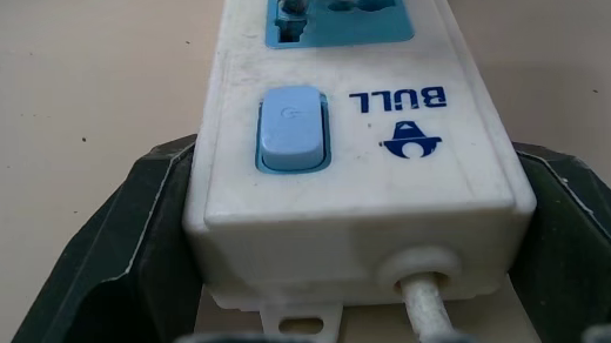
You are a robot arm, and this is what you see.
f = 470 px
**Question:** Can I get the width of the pale blue switch? (Unit: centimeters) Return JSON.
**Answer:** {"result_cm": 1.1}

**Question:** Guess how far the pale blue switch is from the lens. (Unit: centimeters) Return JSON.
**Answer:** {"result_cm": 7.7}

